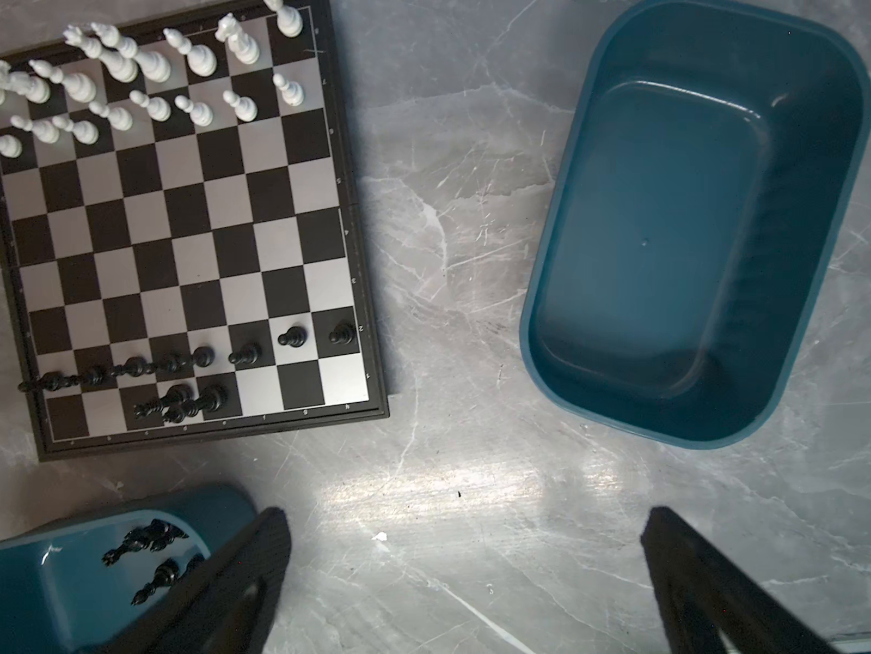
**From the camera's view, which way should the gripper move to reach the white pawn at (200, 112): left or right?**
left

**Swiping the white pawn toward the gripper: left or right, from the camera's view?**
right

